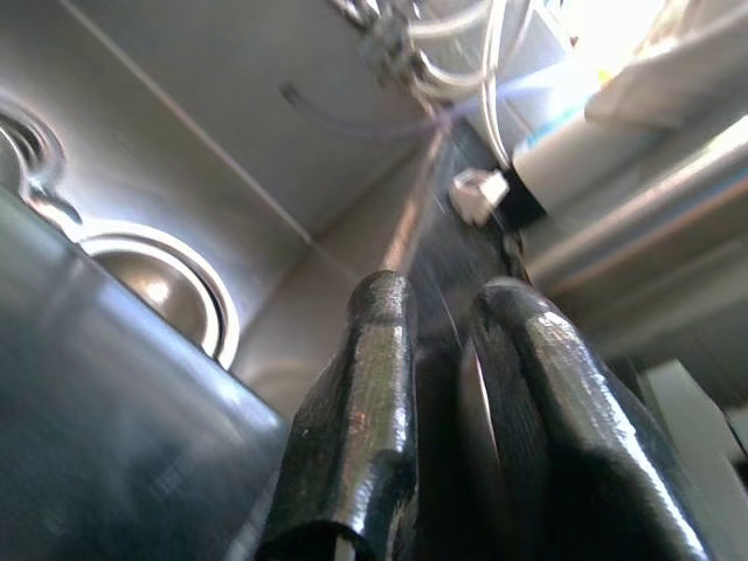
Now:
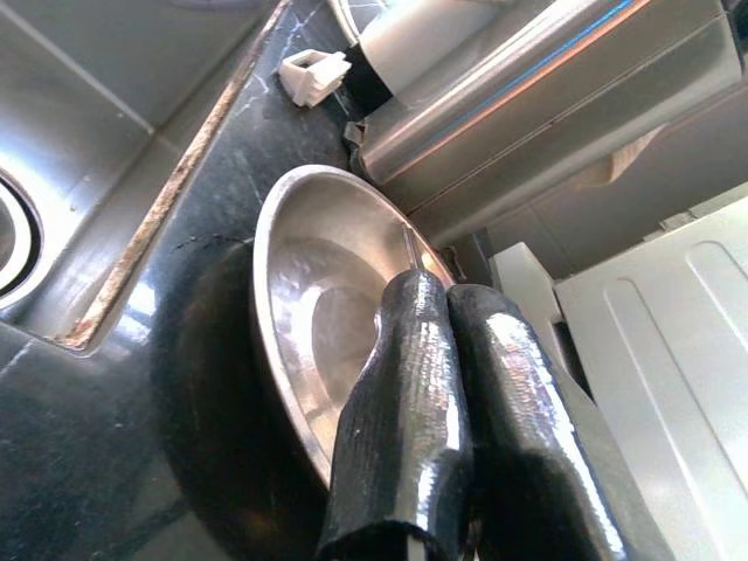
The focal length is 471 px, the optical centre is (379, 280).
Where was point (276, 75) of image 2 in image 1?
[447, 195]
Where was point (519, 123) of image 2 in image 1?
[699, 241]
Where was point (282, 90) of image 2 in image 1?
[453, 209]
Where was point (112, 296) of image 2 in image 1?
hidden
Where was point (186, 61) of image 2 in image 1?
[348, 182]
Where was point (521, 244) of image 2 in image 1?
[678, 364]
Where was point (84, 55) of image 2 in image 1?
[265, 178]
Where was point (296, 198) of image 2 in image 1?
hidden
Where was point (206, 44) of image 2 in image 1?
[367, 168]
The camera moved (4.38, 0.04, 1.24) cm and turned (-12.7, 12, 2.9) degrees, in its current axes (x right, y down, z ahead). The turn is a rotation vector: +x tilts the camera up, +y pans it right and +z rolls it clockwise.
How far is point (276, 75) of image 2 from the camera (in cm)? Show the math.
In image 1: (447, 195)
Lens distortion: small
With the camera's turn undone = (447, 195) rotated by (12.7, -12, -2.9) degrees = (341, 80)
Disparity in x = 341 - 276 = 65 px
Pixels from centre = 341 - 379 = -38 px
Depth = (focal length * move right - pixels from centre * move ahead) / disparity = (471 * 4.38 - (-38) * 1.24) / 65 = (2062.98 - (-47.12)) / 65 = 2110.1 / 65 = 32.5 cm
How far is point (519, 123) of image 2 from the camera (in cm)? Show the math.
In image 1: (699, 241)
Lens distortion: small
With the camera's turn undone = (699, 241) rotated by (12.7, -12, -2.9) degrees = (577, 129)
Disparity in x = 577 - 519 = 58 px
Pixels from centre = 577 - 379 = 198 px
Depth = (focal length * move right - pixels from centre * move ahead) / disparity = (471 * 4.38 - 198 * 1.24) / 58 = (2062.98 - 245.52) / 58 = 1817.46 / 58 = 31.3 cm
